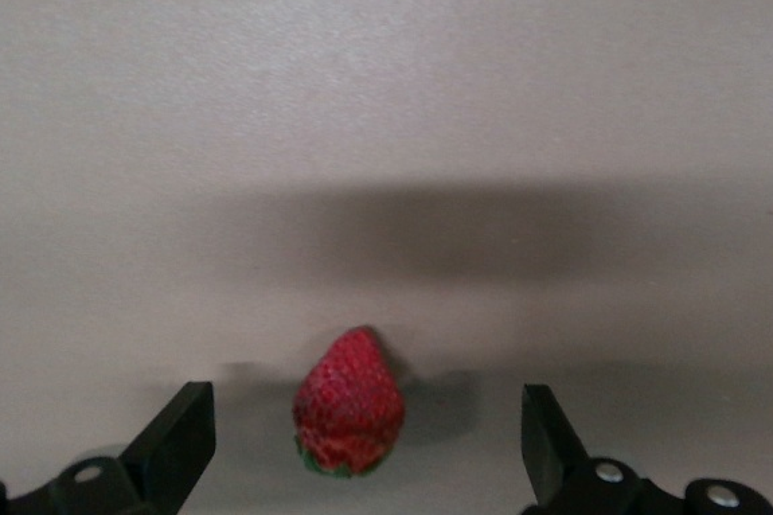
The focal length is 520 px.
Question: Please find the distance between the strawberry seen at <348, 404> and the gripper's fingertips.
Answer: Roughly 1.0 inches

